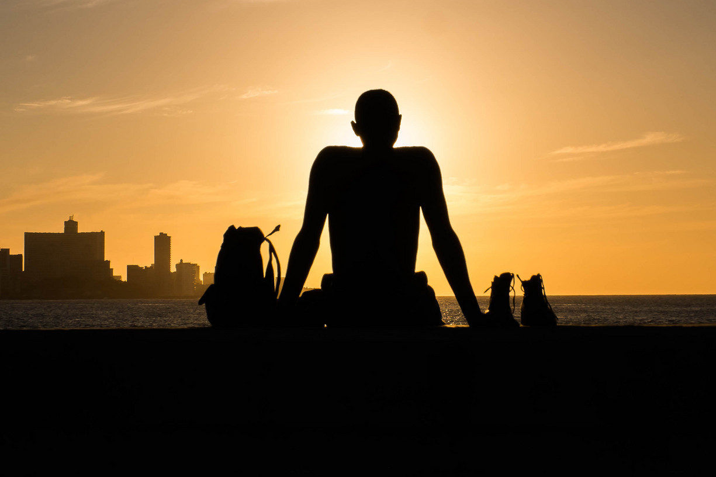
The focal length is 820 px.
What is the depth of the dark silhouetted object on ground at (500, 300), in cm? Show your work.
Endpoints: (501, 273), (507, 327)
True size ≈ 34.5 cm
Size in the image = √((507 - 501)² + (327 - 273)²) = 54 px
Distance = focal length · true size / size in the image = 820 · 34.5 / 54 = 523.9 cm
